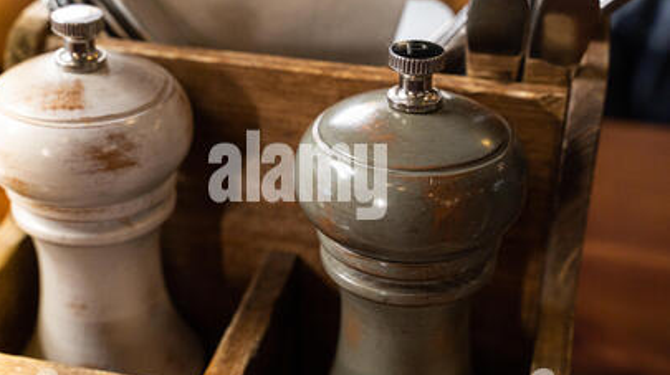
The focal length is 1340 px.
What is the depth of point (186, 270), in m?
0.476
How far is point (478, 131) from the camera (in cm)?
36.1
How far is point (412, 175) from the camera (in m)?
0.349
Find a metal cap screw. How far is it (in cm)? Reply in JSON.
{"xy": [416, 76], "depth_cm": 35.8}
